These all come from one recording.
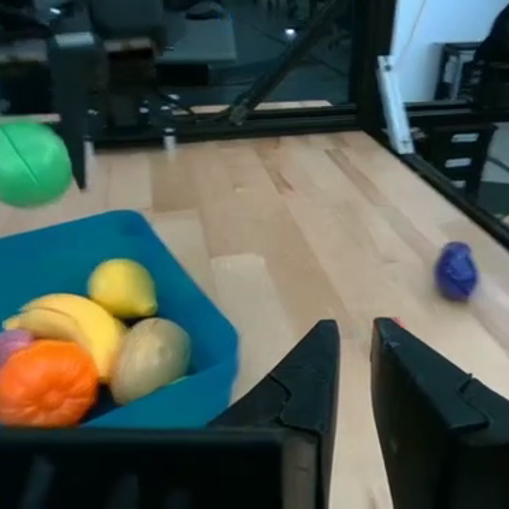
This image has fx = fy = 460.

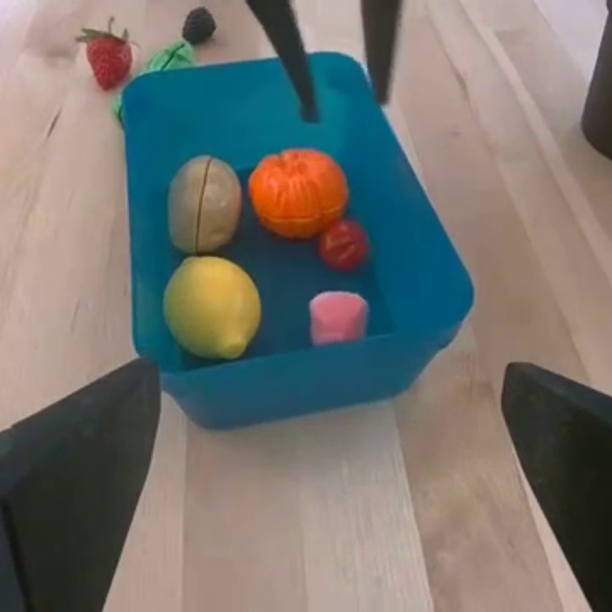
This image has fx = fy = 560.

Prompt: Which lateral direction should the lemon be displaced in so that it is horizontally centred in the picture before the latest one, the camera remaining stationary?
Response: right

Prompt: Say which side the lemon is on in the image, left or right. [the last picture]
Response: left

